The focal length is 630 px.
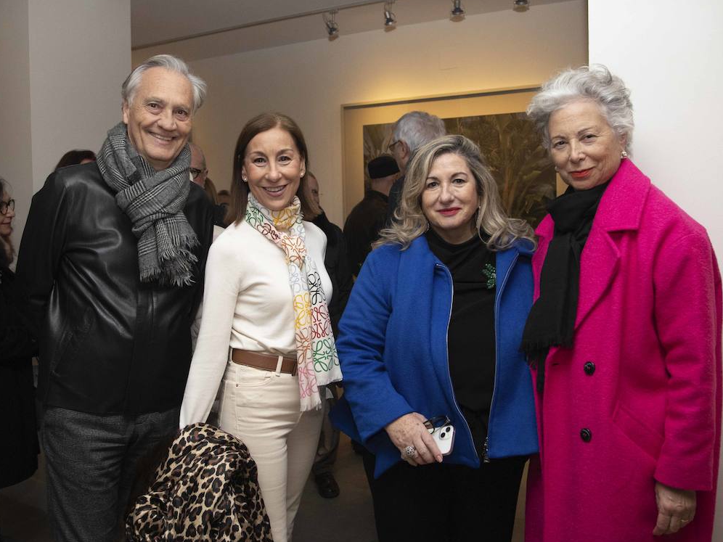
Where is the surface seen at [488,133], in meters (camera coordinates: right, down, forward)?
(1.15, -1.25, 5.72)

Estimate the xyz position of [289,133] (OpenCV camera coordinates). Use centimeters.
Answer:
(-23, -44, 200)

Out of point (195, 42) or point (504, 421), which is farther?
point (195, 42)

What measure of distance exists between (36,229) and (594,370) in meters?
1.60

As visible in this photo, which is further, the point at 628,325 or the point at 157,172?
the point at 157,172

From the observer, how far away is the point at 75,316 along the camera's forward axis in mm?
1836

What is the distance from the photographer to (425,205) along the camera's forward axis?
6.36 feet

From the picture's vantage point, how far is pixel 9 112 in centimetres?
378

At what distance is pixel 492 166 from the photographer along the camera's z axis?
5.78 m

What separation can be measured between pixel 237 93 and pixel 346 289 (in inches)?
194

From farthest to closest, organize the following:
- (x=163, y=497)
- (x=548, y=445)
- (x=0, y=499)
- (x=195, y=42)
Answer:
1. (x=195, y=42)
2. (x=0, y=499)
3. (x=548, y=445)
4. (x=163, y=497)

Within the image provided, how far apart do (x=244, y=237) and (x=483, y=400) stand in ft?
2.82

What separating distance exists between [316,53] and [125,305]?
5.20 metres

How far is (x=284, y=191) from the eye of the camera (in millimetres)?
2000

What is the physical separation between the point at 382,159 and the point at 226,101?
388 cm

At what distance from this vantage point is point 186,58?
7.16 m

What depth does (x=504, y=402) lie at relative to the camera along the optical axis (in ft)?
5.84

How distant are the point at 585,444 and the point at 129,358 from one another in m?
1.29

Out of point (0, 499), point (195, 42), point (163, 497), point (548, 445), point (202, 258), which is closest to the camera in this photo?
point (163, 497)

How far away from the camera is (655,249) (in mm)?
1558

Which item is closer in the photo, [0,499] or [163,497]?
[163,497]

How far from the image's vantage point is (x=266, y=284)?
191 cm

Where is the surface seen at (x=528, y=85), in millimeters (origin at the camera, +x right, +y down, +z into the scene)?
(1467, -1630, 5524)
